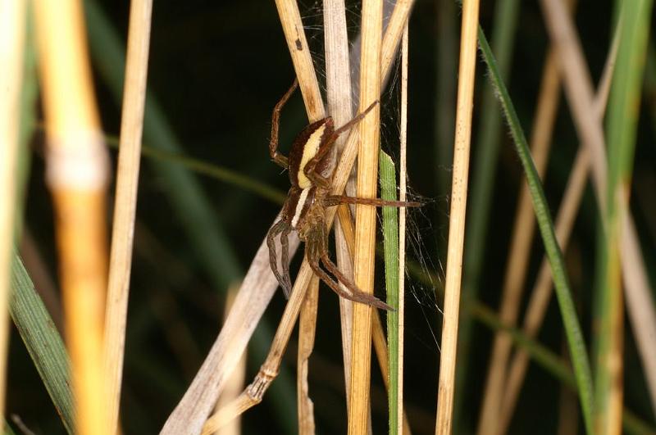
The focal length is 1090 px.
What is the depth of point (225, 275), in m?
0.190
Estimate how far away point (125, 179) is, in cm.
13.3
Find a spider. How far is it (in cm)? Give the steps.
Pixel: (314, 201)
Edge pixels: (296, 80), (337, 293)
Size in pixels = sqrt((337 - 296)**2 + (293 - 80)**2) = 217 px
Actual size ~ 2.9 cm
Depth = focal length * actual size / size in pixels = 1090 * 2.9 / 217 = 14.6 cm
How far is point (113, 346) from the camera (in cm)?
13.1
